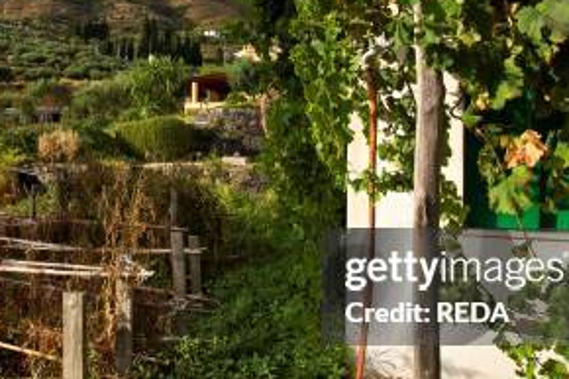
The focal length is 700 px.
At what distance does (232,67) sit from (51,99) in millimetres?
27067

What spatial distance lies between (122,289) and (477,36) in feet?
9.25

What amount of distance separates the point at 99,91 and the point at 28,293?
78.1 ft

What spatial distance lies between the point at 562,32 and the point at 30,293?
395cm

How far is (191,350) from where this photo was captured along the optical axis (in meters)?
4.96

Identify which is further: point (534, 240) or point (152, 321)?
point (152, 321)

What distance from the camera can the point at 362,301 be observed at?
439 centimetres

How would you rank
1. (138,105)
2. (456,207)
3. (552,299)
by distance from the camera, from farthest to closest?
(138,105), (456,207), (552,299)

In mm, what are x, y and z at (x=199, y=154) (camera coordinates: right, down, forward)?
(-2219, -917, 17875)

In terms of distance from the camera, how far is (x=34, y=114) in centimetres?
2507

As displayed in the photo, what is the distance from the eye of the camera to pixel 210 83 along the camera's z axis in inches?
1219

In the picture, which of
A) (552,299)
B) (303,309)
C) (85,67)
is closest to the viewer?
(552,299)

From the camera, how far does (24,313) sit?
488cm

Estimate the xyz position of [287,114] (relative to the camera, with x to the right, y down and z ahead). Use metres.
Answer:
(0.01, -0.46, 4.34)

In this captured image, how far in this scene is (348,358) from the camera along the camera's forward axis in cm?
441

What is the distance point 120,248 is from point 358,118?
264 cm

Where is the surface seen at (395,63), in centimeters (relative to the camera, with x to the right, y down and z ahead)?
(55, -63, 355)

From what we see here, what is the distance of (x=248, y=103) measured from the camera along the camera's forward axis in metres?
4.95

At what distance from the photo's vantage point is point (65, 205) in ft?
30.4

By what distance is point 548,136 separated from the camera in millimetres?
2505

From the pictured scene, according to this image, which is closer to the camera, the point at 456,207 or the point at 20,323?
the point at 456,207

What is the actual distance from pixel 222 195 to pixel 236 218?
3.19 ft

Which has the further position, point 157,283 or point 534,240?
point 157,283
